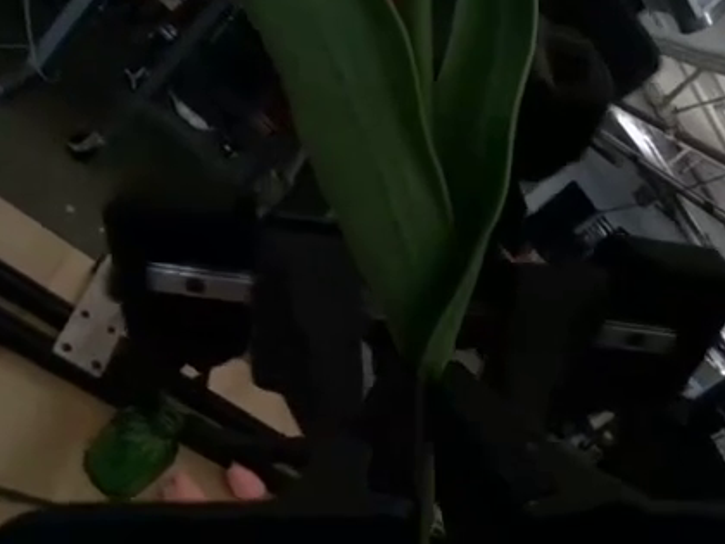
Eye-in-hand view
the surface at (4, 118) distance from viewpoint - 2.26 meters
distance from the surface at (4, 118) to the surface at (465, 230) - 2.67 meters
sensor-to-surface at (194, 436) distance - 0.58 meters
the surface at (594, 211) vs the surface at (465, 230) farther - The surface at (594, 211)
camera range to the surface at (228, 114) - 2.88 meters
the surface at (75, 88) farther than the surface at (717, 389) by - 0.81 meters
